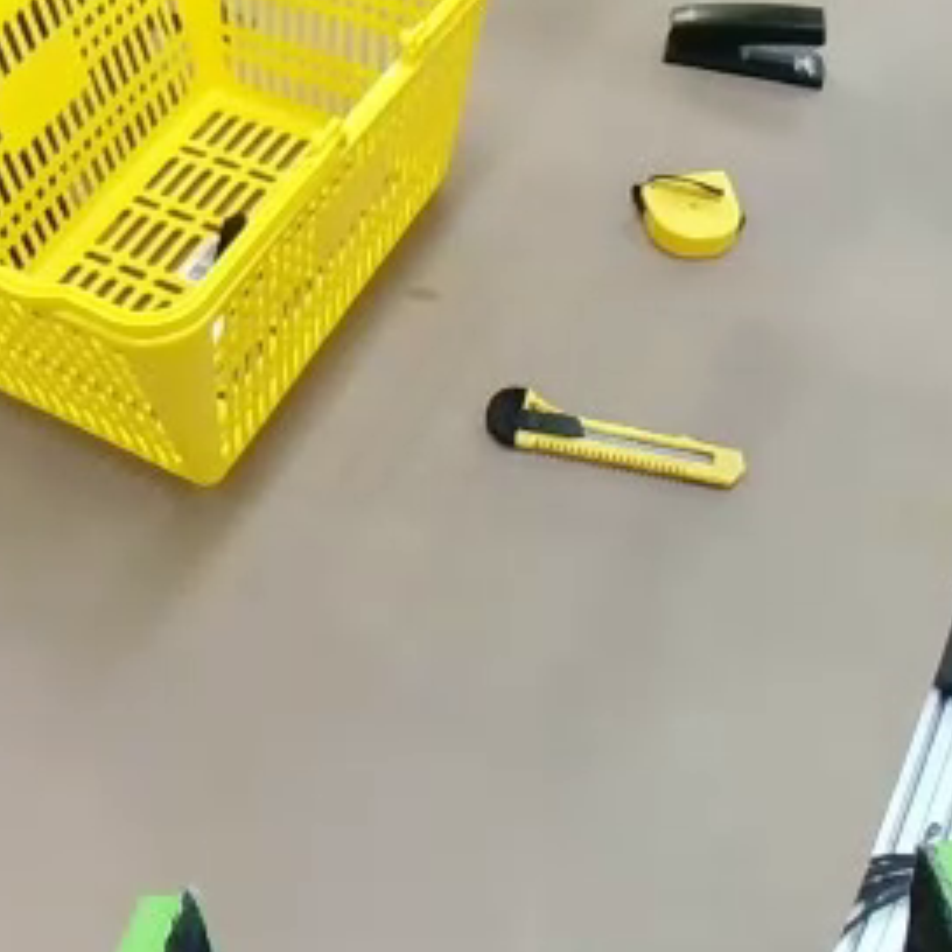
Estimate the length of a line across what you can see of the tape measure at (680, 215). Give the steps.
Physical span: about 6.3 cm
Edges: (642, 215), (740, 215)
Span in pixels = 740 - 642 = 98 px
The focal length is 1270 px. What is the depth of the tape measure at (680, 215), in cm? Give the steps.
Distance = focal length * physical span / span in pixels = 1270 * 6.3 / 98 = 81.6 cm
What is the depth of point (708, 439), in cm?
70.7
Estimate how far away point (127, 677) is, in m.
0.622
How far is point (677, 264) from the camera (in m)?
0.777
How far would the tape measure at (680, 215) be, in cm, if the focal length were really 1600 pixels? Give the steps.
Distance = focal length * physical span / span in pixels = 1600 * 6.3 / 98 = 102.9 cm
